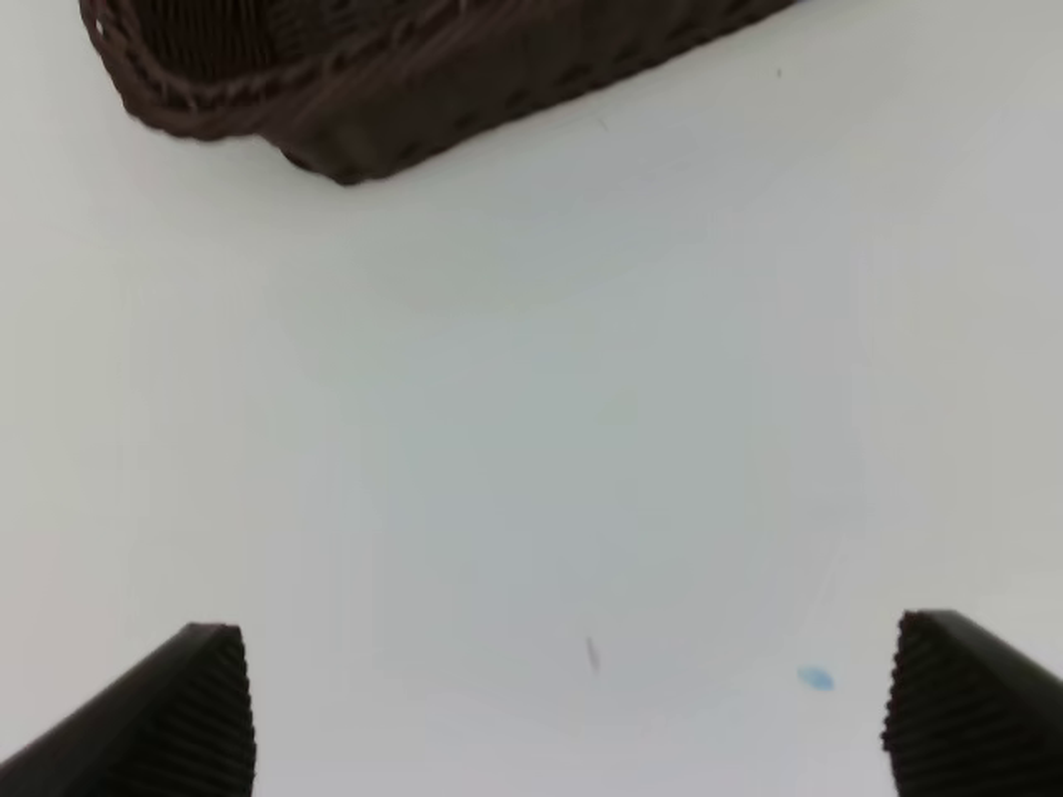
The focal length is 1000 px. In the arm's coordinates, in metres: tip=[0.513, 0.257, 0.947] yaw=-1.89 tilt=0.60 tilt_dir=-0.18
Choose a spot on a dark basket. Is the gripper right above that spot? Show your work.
Dark basket: pixel (414, 85)
Going straight down, the gripper lands at: (610, 615)
Gap right in the picture ≈ -0.052 m
Gap up in the picture ≈ 0.155 m
Picture right, in the arm's axes = (cos(yaw), sin(yaw)) = (cos(-1.89), sin(-1.89)) = (-0.314, -0.949)
Picture up, in the arm's axes = (-sin(yaw), cos(yaw)) = (0.949, -0.314)
Move = gap right * picture right + gap up * picture up = -0.052 * (-0.314, -0.949) + 0.155 * (0.949, -0.314) = (0.163, 0.001) m
Target = tip + move = (0.513, 0.257) + (0.163, 0.001) = (0.676, 0.258) m
Distance to move = sqrt(0.163^2 + 0.001^2) = 0.163 m
Lined up (within 0.02 m)? 0.163 >= 0.02, so no
